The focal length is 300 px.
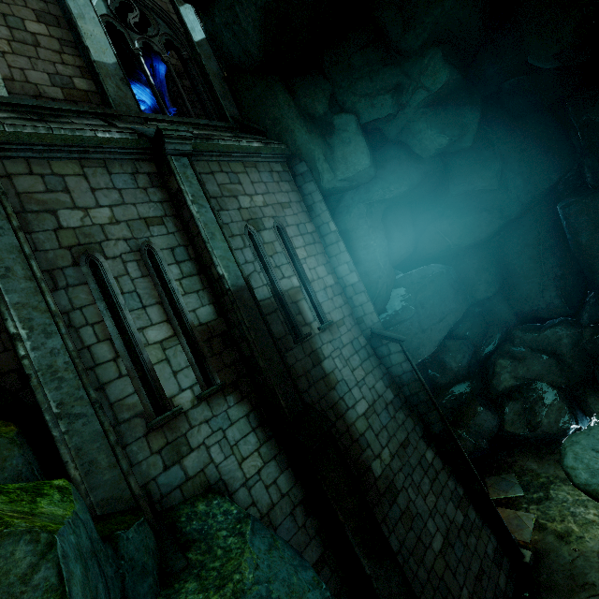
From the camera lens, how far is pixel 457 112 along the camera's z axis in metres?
8.71

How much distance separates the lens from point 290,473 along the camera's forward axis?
5.97 metres

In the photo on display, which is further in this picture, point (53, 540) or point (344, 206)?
point (344, 206)

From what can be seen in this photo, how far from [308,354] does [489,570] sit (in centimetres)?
754

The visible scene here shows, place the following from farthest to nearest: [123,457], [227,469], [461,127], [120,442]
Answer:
[461,127]
[227,469]
[120,442]
[123,457]

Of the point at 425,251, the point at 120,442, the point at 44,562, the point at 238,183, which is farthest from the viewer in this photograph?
the point at 425,251

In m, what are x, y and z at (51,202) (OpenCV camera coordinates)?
(-4.12, -1.61, 4.99)

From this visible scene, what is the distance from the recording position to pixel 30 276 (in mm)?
4090

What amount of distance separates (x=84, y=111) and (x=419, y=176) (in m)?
9.59

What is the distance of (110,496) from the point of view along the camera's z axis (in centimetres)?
392

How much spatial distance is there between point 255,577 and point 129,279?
4.82 m

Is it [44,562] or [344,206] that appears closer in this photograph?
[44,562]

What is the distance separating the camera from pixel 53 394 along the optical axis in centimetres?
388

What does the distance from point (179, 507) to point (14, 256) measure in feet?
14.3

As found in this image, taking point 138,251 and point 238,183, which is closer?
point 138,251

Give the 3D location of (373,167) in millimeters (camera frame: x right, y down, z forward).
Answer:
(2195, -3907, 8836)

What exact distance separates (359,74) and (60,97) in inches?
289

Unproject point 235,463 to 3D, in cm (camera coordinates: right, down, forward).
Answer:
(-117, 300, 547)

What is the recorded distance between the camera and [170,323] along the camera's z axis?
5.58 meters

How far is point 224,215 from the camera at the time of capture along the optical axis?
7.05m

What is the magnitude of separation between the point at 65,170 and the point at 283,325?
5057 mm

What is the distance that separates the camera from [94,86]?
23.4ft

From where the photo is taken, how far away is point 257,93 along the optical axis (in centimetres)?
883
